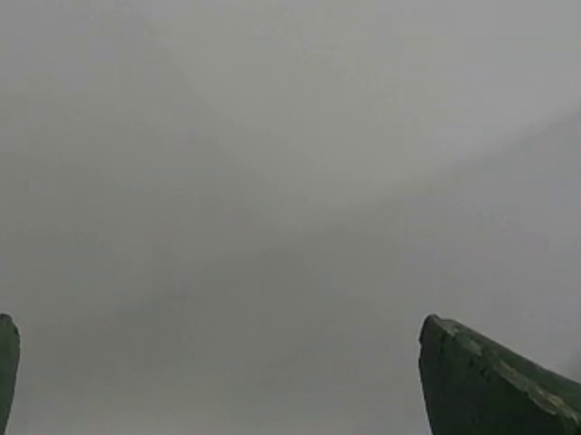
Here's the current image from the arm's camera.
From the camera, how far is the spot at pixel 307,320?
About 77.5 centimeters from the camera.
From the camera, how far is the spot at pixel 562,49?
About 68.5 centimeters from the camera.
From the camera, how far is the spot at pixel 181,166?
About 61.8 centimeters from the camera.
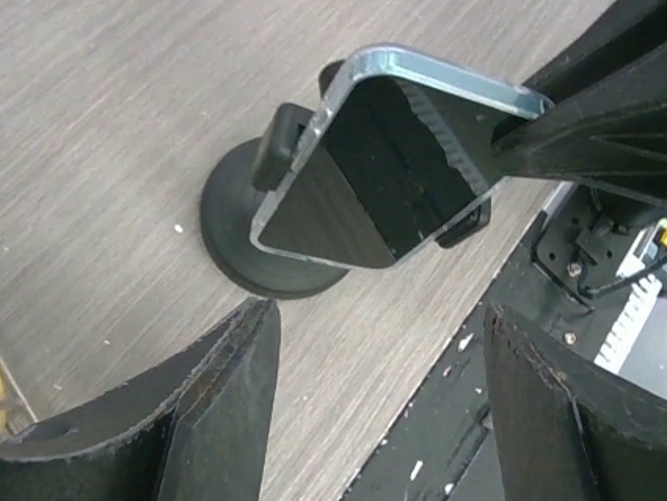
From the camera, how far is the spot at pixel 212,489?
About 9.5 centimeters from the camera.
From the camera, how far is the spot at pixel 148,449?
About 7.1 centimeters from the camera.
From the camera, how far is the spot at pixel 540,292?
About 46.8 centimeters from the camera.
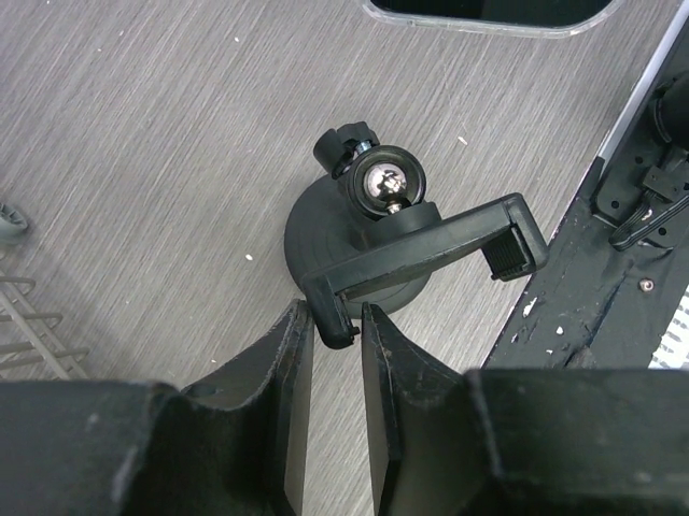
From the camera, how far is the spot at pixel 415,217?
About 13.1 centimeters from the camera.
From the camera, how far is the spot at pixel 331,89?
About 32.8 centimeters from the camera.
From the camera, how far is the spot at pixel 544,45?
About 33.4 centimeters from the camera.
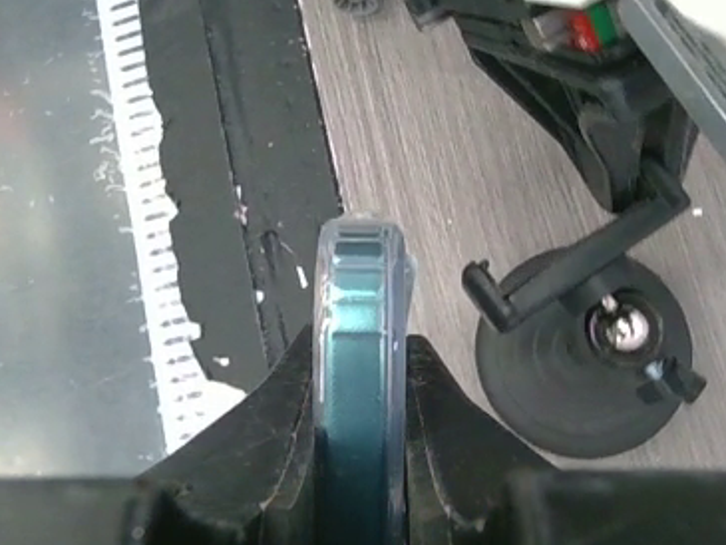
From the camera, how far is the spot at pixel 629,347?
About 25.3 centimeters from the camera.
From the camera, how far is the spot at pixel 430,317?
About 43.7 centimeters from the camera.
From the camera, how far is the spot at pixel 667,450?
About 40.5 centimeters from the camera.
